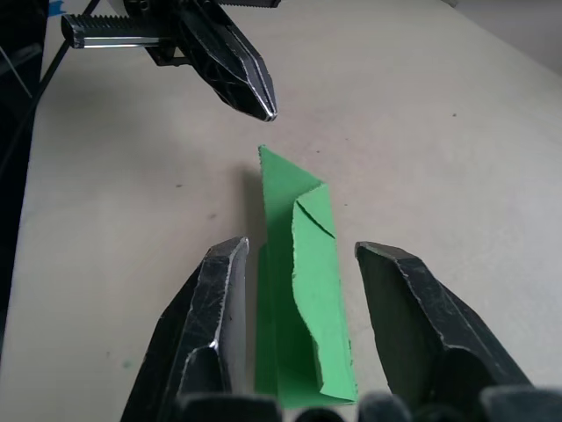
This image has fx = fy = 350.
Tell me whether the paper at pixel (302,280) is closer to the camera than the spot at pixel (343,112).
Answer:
Yes.
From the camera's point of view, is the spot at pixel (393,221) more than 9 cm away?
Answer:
Yes.
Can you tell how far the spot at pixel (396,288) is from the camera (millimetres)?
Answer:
That's 76 mm.
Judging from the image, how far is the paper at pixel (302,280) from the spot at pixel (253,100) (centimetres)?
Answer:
About 8.9 cm, straight-line.
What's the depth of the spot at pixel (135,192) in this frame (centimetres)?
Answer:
Roughly 22.6 cm.
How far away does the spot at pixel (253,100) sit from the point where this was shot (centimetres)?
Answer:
Approximately 16.7 cm.
